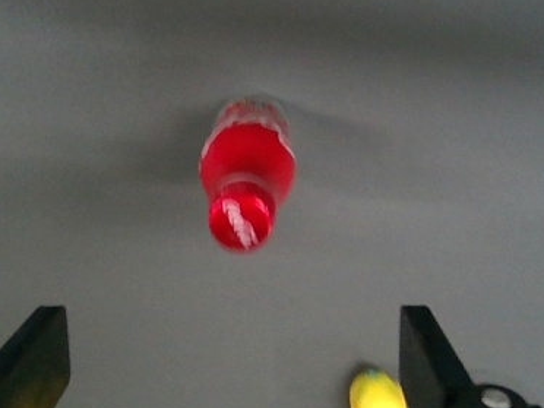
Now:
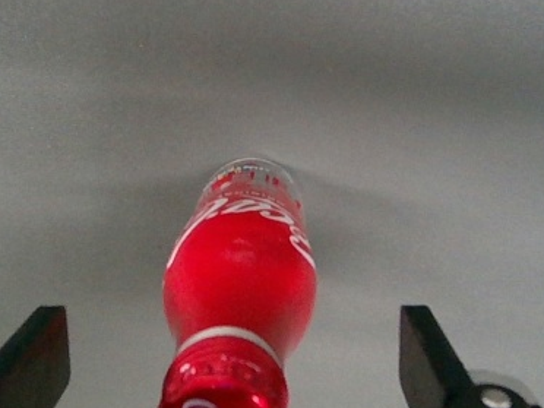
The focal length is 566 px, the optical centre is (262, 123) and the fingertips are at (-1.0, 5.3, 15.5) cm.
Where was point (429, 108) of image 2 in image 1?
[385, 57]
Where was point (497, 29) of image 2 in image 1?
out of view
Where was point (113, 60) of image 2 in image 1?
[150, 20]
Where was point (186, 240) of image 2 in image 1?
[212, 142]
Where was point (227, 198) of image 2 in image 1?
[239, 115]
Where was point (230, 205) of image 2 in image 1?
[241, 119]
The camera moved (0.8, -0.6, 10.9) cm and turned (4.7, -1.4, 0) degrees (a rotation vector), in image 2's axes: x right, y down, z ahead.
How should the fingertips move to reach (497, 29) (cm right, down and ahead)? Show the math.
Same point in image 1: out of view, so can't triangulate
Depth ~ 28.9 cm
Right of the camera = (x - centre x) * depth / focal length = (497 - 262) * 28.9 / 566 = 12.0 cm
Down from the camera = (y - centre y) * depth / focal length = (29 - 123) * 28.9 / 566 = -4.8 cm
Offset = (right, down, depth) - fingertips = (12.0, -4.8, 28.9) - (-1.0, 5.3, 15.5) = (13.0, -10.1, 13.4) cm
Between the fingers? no
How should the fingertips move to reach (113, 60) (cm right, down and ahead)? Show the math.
Same point in image 1: (150, 20)
Lens distortion: small
With the camera's turn undone = (150, 20) rotated by (-4.7, 1.4, 0) degrees = (166, 68)
Parallax in x = 166 - 113 = 53 px
Pixels from centre = 166 - 262 = -96 px
Depth = (focal length * move right - pixels from centre * move ahead) / parallax = (566 * 0.8 - (-96) * 10.9) / 53 = (452.8 - (-1046.4)) / 53 = 1499.2 / 53 = 28.3 cm
Right of the camera = (x - centre x) * depth / focal length = (113 - 262) * 28.3 / 566 = -7.4 cm
Down from the camera = (y - centre y) * depth / focal length = (60 - 123) * 28.3 / 566 = -3.2 cm
Offset = (right, down, depth) - fingertips = (-7.4, -3.2, 28.3) - (-1.0, 5.3, 15.5) = (-6.4, -8.5, 12.8) cm
Between the fingers? no
